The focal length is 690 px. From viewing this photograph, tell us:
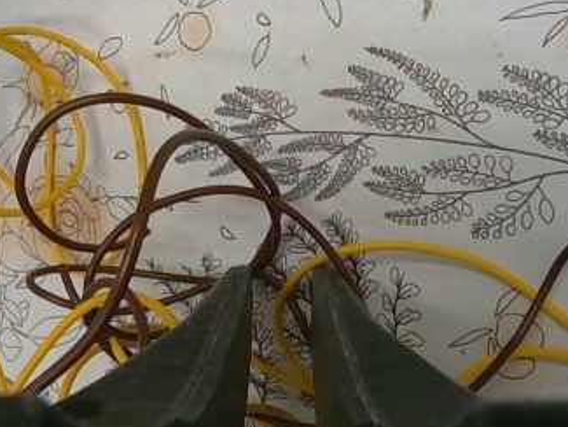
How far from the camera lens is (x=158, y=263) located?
17.3 centimetres

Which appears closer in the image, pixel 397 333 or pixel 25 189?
pixel 397 333

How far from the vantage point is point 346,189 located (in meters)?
0.149

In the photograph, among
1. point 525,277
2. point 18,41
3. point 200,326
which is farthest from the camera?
point 18,41

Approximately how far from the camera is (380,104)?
5.68 inches

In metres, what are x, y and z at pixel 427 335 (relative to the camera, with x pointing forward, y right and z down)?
(0.145, 0.030, 0.025)

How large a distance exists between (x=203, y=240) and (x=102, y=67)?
5.1 centimetres

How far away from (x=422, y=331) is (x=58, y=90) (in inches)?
4.37

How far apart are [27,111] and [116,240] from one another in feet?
0.155

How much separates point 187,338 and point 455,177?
0.218 ft

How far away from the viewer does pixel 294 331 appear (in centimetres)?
15.8

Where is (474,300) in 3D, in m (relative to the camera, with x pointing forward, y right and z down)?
(0.140, 0.039, 0.017)

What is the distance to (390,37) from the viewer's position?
0.142 meters

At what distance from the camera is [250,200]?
0.160 metres

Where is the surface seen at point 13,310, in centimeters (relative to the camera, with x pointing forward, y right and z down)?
(19.8, -7.8, 2.8)

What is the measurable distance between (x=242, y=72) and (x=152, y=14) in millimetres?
29

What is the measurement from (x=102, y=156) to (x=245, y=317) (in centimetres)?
8.1

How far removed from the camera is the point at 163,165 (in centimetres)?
15.6

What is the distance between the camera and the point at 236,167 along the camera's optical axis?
0.161 m

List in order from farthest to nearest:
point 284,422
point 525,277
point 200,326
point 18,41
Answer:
1. point 18,41
2. point 284,422
3. point 525,277
4. point 200,326

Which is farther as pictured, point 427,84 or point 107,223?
point 107,223

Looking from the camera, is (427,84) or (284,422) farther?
(284,422)

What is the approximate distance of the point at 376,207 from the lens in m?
0.147
